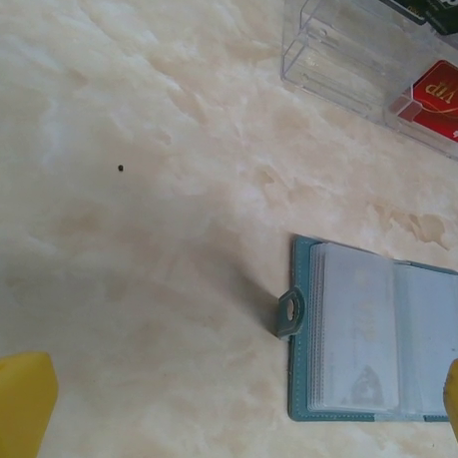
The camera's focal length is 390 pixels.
### Is the red card inside 66 cm of the manipulator's finger tips?
yes

